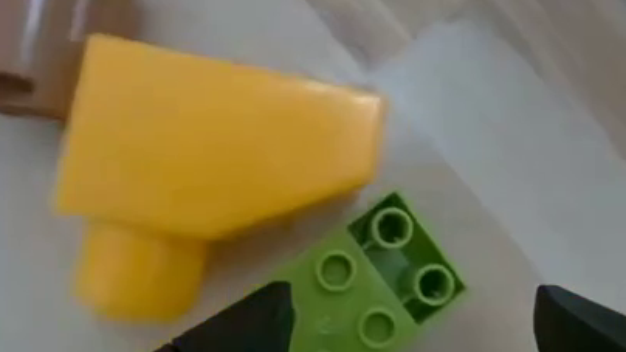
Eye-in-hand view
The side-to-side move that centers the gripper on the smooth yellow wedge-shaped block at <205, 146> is 44mm left.
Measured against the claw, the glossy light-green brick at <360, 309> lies left.
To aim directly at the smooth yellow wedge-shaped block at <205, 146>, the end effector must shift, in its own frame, up.
